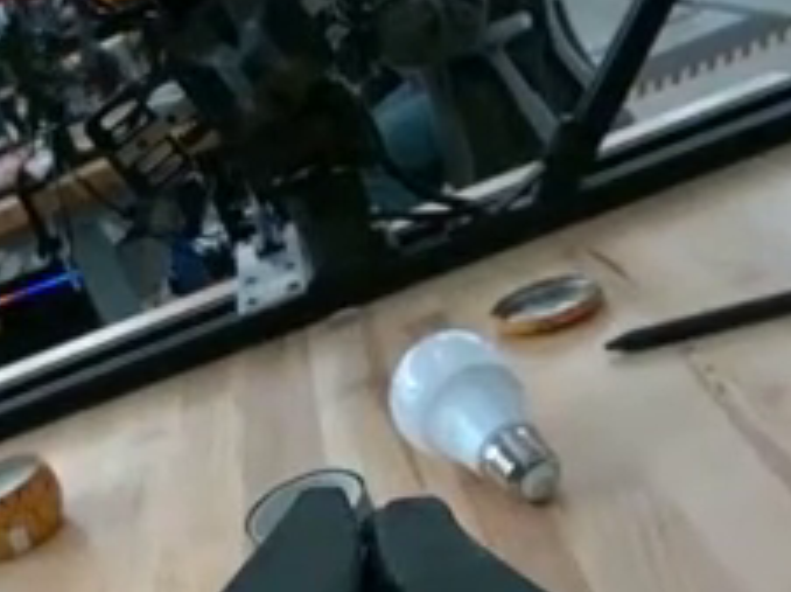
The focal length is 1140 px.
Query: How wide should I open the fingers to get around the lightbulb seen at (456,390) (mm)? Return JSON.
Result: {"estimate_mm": 46}
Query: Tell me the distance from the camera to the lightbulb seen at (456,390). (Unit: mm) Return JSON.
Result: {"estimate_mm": 479}
